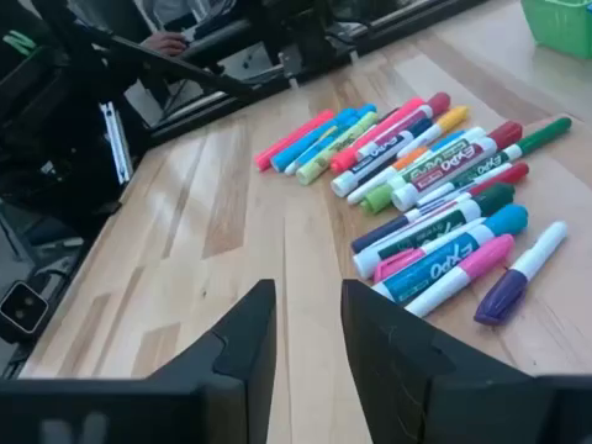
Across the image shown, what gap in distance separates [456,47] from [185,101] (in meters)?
0.54

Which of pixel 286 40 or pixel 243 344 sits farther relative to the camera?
pixel 286 40

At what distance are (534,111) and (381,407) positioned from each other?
375 millimetres

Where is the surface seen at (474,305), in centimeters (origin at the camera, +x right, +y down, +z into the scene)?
(10.5, 4.9, 24.3)

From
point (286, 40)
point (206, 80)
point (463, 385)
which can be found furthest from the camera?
point (286, 40)

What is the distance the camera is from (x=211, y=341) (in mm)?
70

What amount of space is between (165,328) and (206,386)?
32.0cm

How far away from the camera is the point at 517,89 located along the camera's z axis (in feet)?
1.33

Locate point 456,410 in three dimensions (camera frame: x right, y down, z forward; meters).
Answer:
(0.021, 0.024, 0.053)

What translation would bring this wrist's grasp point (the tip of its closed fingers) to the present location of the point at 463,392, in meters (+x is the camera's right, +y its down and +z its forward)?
(0.018, 0.003, -0.057)

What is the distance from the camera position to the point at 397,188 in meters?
0.34

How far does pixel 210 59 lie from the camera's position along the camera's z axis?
3.612 ft

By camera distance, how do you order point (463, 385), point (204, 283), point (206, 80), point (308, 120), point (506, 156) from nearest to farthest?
point (463, 385) → point (506, 156) → point (204, 283) → point (308, 120) → point (206, 80)

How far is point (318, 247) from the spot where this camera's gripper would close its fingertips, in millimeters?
229

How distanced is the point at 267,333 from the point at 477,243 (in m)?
0.22

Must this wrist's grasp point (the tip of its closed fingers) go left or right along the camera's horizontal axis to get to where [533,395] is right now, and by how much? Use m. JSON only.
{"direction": "right", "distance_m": 0.019}

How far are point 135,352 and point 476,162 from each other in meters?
0.32

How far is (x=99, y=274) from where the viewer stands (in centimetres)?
44.9

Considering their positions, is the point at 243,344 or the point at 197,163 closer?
the point at 243,344

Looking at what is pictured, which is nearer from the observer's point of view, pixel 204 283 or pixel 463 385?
pixel 463 385

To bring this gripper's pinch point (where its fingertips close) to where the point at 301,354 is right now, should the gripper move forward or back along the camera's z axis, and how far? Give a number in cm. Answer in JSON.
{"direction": "forward", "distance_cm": 15.1}

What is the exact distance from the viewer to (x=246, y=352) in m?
0.07

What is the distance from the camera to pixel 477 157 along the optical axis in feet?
1.08

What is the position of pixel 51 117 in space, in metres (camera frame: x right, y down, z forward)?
(-0.417, -0.177, 0.652)

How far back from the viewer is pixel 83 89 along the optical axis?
0.67 metres

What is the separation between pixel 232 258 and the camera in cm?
37.2

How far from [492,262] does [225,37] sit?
1024mm
